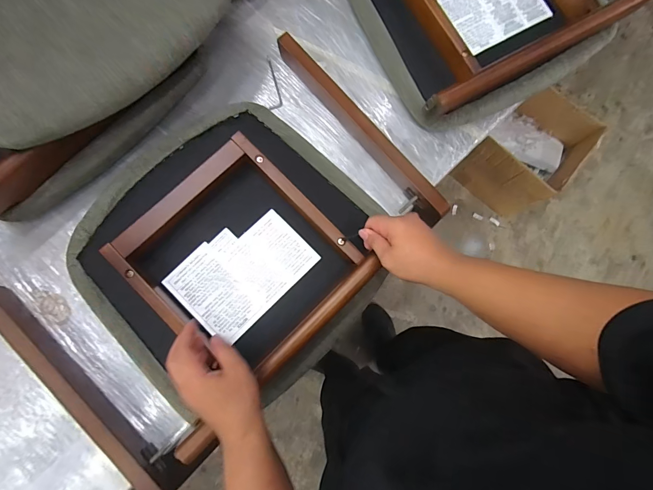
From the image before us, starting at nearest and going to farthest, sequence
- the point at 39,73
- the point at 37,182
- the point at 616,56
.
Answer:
1. the point at 39,73
2. the point at 37,182
3. the point at 616,56

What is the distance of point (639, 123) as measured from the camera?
5.414 ft

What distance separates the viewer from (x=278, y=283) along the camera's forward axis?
0.586 metres

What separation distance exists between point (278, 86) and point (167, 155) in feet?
0.852

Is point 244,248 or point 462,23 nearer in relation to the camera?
point 244,248

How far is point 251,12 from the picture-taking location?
715 mm

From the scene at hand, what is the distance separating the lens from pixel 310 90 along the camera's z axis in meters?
0.702

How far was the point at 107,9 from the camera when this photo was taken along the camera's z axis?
0.511m

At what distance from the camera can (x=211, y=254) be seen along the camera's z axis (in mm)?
584

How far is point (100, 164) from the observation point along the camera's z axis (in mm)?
631

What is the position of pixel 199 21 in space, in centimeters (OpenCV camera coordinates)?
(-19.9, -35.1, 54.3)

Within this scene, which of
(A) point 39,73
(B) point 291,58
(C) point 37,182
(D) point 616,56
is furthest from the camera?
(D) point 616,56

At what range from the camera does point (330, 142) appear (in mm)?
698

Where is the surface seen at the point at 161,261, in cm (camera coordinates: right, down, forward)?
(-27.1, 2.7, 56.8)

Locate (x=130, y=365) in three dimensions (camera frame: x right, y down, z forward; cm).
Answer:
(-33.4, 20.4, 58.8)

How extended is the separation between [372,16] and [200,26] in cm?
34.6

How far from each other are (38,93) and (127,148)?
0.167 m

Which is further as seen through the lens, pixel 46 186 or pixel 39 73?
pixel 46 186

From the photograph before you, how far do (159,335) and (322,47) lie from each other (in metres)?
0.647

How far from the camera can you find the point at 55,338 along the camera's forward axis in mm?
593

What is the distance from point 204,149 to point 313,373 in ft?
3.459

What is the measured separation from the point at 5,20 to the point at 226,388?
0.611m

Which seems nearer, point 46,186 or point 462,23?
point 46,186
